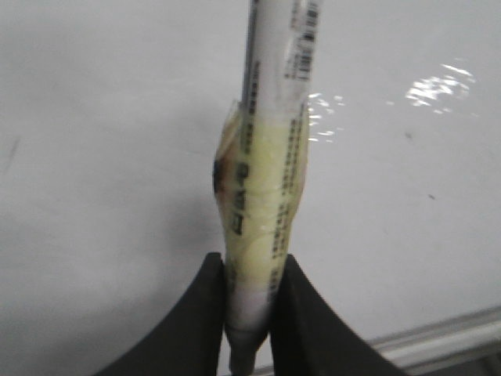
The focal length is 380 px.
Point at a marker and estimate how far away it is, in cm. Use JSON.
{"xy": [260, 164], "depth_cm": 8.6}
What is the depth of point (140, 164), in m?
0.17
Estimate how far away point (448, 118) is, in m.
0.19
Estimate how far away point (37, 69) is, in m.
0.15
